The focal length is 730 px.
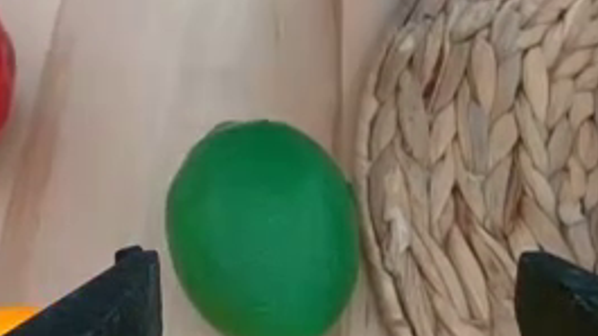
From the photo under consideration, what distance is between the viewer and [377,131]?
31.5 cm

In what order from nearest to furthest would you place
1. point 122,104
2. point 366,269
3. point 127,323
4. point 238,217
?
point 127,323, point 238,217, point 366,269, point 122,104

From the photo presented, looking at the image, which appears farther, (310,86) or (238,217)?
(310,86)

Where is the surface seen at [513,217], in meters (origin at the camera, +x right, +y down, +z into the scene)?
(0.086, 0.020, 0.297)

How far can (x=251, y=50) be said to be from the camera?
0.345m

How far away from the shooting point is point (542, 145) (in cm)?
31.4

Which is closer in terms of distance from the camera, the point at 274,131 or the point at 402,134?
the point at 274,131

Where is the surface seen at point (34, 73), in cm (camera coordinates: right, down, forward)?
(-12.2, -4.4, 33.3)

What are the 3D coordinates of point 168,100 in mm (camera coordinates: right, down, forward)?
(-60, -31, 330)

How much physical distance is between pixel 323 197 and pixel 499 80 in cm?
12.4

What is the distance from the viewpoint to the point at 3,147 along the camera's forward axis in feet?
1.030

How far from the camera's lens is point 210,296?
0.243m

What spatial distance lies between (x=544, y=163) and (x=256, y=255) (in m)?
0.142

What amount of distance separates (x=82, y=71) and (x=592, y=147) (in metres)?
0.229

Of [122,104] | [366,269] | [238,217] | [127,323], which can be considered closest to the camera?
[127,323]

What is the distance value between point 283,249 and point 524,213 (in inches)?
4.53

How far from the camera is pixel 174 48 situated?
344 millimetres

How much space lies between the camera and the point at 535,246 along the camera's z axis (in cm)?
29.2

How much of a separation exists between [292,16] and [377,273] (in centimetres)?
13.9

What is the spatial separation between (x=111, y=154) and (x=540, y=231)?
0.181 metres

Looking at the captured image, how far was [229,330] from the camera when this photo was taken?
9.72 inches

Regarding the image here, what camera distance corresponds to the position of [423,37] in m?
0.339
